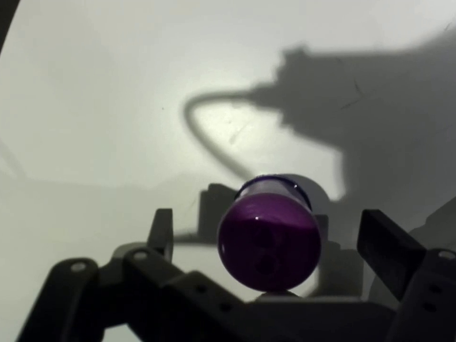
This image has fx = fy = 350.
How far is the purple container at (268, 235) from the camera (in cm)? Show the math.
Real span ~ 4.3 cm
Opposite edges: (217, 233), (319, 233)
Span in the image = 319 - 217 = 102 px
Distance = focal length * real span / span in the image = 350 * 4.3 / 102 = 14.8 cm
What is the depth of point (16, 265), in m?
0.26
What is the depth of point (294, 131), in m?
0.20
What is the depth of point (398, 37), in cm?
17.7
